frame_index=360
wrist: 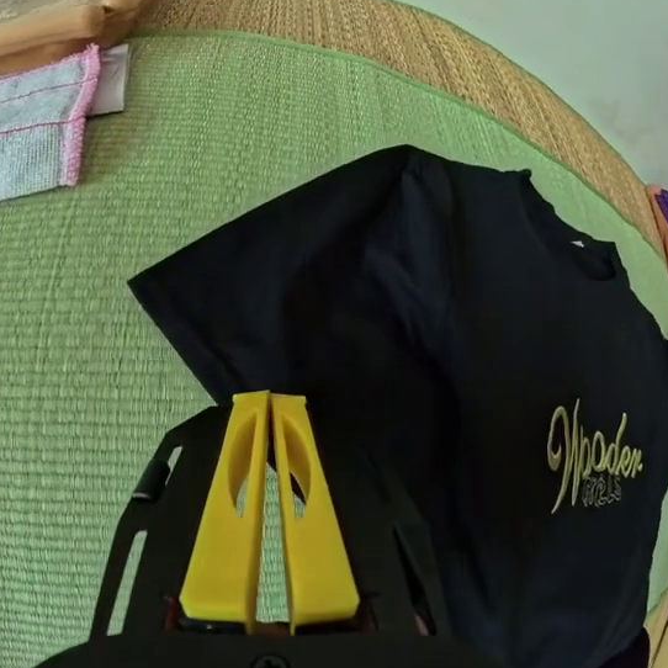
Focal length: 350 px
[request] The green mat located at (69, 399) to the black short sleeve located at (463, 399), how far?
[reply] ~26.9 cm.
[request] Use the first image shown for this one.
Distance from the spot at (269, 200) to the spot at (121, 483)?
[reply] ~21.0 cm.
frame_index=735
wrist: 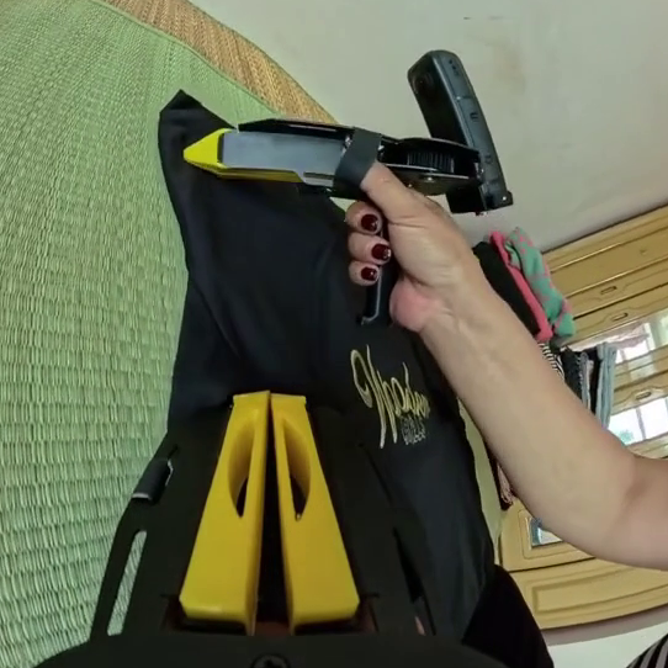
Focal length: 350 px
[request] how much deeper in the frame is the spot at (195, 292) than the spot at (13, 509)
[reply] ~11.8 cm.
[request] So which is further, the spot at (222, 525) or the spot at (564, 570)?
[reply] The spot at (564, 570).
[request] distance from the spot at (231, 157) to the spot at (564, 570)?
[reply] ~202.5 cm.
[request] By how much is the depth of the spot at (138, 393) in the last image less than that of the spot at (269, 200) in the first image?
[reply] 10.9 cm.
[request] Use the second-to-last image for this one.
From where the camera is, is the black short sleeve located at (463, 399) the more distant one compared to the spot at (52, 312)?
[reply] Yes.
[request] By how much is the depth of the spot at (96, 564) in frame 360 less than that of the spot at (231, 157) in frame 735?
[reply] 6.8 cm.
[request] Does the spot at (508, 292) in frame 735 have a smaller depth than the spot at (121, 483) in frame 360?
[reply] No.
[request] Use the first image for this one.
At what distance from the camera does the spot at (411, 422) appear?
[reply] ~23.1 cm.
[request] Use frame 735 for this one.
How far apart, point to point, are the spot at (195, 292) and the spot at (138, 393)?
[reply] ~7.3 cm.
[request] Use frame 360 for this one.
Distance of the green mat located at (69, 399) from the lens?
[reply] ~15.3 cm.
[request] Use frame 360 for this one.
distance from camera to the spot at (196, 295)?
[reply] ~20.5 cm.
